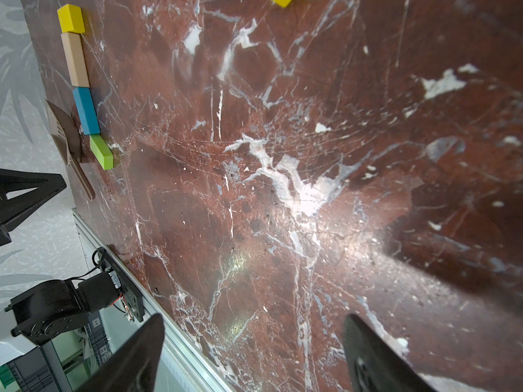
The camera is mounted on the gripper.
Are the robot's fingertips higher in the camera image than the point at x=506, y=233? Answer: No.
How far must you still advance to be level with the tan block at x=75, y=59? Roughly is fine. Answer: About 11 in.
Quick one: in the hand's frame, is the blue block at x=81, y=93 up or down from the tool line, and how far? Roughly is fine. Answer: Go 3 in up.
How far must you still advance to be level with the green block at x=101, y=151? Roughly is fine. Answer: About 10 in.
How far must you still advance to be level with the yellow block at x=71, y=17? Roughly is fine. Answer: About 10 in.
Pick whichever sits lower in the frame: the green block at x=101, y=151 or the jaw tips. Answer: The jaw tips are lower in the frame.
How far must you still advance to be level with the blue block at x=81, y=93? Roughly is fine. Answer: About 11 in.
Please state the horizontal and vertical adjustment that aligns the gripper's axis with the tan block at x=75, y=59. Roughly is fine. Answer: Move 10 in to the left and 4 in up.
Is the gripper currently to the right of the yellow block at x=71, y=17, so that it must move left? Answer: Yes.
